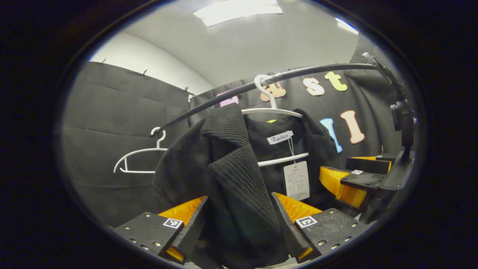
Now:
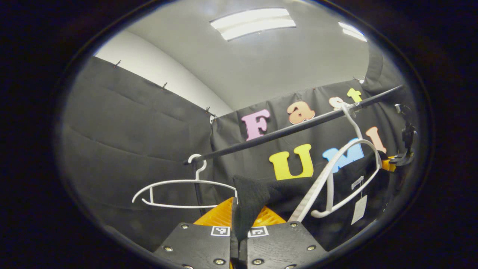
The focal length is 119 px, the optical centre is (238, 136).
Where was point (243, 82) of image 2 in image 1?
[225, 61]
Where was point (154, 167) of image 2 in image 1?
[135, 145]
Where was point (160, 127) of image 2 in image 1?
[141, 109]
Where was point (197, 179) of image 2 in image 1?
[158, 147]
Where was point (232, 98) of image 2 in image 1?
[214, 77]
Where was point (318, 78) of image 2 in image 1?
[304, 60]
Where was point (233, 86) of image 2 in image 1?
[215, 65]
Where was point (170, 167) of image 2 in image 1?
[149, 144]
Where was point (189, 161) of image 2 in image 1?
[151, 133]
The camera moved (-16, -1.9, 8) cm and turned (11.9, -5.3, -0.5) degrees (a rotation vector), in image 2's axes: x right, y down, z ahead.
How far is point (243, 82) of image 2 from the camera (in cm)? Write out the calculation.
In image 1: (225, 61)
Lens distortion: too large to triangulate
Depth by eye ≈ 226.2 cm
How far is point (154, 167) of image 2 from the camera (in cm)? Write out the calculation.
In image 1: (135, 145)
Lens distortion: too large to triangulate
Depth by eye ≈ 58.6 cm
